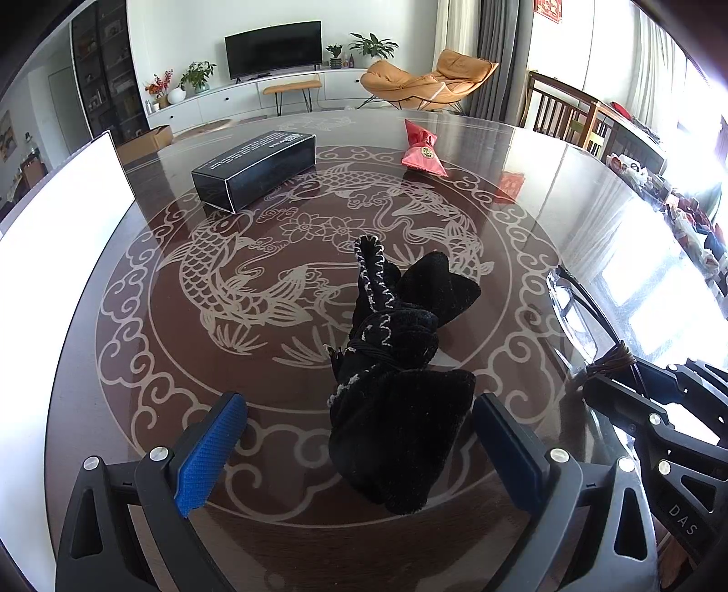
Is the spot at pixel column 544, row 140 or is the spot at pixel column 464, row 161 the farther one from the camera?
The spot at pixel column 544, row 140
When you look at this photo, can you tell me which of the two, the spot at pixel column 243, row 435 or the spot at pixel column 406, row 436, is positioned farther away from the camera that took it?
The spot at pixel column 243, row 435
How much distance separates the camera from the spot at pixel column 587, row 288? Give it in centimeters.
15.7 cm
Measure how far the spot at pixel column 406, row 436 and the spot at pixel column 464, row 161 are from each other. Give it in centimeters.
29.9 cm
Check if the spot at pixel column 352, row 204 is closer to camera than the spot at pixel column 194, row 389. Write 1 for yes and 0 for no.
0
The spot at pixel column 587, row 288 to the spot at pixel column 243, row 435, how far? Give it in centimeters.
23.9 cm
